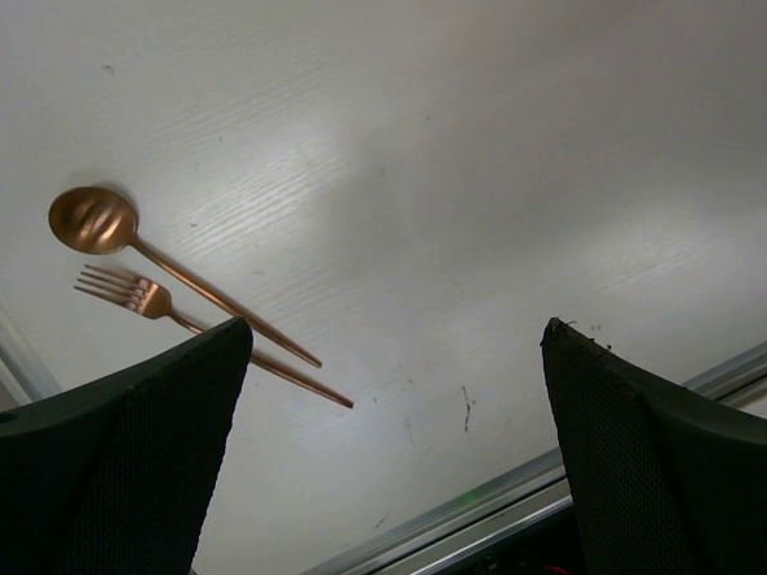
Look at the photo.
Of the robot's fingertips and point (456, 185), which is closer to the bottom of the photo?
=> the robot's fingertips
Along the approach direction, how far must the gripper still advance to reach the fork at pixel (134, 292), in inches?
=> 5.4
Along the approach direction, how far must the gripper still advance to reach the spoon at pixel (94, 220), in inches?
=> 6.2
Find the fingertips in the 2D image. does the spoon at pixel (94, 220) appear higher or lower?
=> higher
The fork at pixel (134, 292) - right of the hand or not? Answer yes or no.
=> no
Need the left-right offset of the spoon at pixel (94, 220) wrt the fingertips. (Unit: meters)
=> left by 0.209
